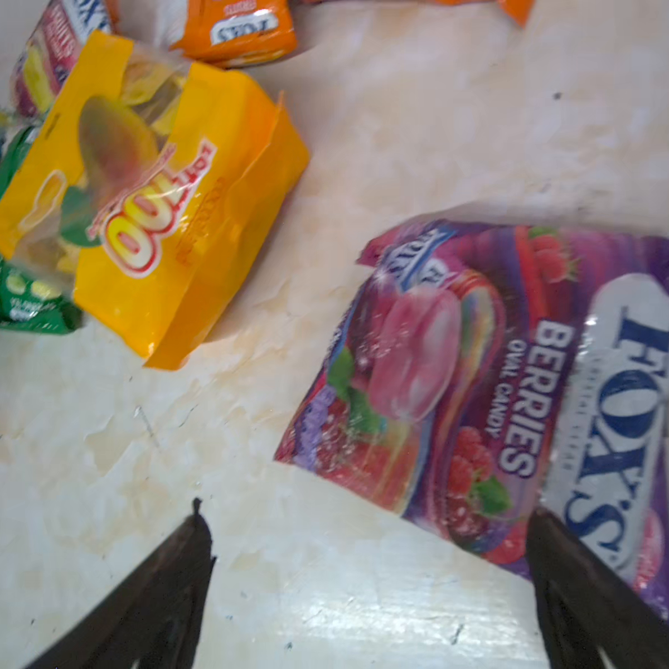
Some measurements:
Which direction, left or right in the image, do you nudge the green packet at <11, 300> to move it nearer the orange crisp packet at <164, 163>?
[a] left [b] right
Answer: [b]
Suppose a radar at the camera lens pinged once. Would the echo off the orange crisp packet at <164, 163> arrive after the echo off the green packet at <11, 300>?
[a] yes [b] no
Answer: [b]
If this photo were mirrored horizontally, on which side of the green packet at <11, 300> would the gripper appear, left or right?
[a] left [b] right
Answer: [a]
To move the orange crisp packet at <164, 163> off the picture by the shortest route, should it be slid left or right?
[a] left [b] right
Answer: [a]
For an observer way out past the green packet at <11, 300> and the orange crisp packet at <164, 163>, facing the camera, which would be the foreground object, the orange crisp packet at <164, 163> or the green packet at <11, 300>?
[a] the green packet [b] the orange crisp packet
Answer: [a]
